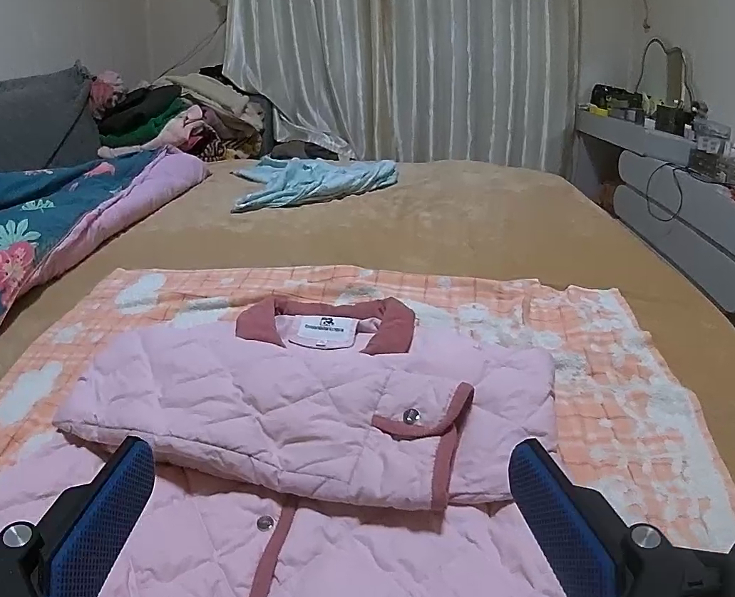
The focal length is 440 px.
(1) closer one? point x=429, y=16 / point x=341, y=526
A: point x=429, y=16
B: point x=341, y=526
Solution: B
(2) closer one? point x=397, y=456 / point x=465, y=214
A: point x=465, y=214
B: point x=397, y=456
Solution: B
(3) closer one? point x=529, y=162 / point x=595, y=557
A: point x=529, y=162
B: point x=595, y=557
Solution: B
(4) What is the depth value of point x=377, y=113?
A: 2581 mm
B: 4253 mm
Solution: A
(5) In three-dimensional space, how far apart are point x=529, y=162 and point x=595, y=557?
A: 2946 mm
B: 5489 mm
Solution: A
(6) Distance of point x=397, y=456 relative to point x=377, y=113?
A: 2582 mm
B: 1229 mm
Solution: A
